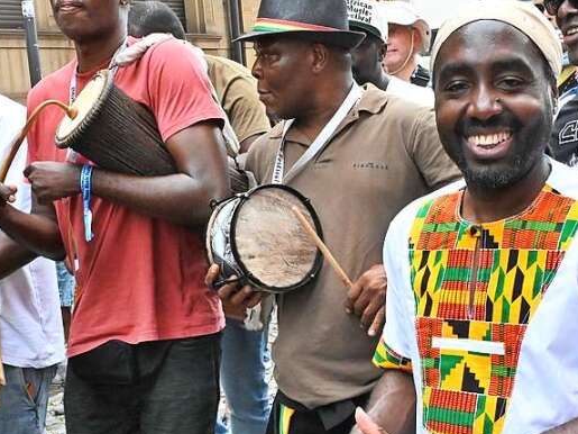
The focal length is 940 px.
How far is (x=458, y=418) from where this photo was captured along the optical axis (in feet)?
5.74

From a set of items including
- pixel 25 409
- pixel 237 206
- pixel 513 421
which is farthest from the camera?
pixel 25 409

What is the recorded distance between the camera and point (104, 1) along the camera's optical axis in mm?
2927

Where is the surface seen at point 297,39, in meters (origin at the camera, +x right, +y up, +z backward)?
(0.02, 0.52, -2.86)

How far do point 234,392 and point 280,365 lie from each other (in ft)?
4.97

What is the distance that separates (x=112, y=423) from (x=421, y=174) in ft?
3.98

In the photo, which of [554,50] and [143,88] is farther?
[143,88]

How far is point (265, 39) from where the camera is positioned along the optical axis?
114 inches

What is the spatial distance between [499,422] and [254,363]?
264 cm

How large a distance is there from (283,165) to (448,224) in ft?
3.77

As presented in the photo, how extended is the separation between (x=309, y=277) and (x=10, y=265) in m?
1.05

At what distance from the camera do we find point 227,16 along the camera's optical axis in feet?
53.3

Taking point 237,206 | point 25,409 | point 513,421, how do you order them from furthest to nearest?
point 25,409 > point 237,206 > point 513,421

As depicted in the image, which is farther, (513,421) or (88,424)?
(88,424)

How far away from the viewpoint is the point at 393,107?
2.85 meters

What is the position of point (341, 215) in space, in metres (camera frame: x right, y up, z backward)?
(0.15, 0.00, -2.75)

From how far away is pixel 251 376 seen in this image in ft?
13.9

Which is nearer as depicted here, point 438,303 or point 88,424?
point 438,303

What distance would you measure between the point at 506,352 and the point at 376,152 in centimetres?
116

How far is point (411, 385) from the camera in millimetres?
1960

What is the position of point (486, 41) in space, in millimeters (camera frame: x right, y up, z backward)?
(356, 317, -1775)

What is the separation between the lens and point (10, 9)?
12.8m

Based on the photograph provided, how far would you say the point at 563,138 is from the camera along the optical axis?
2.69m
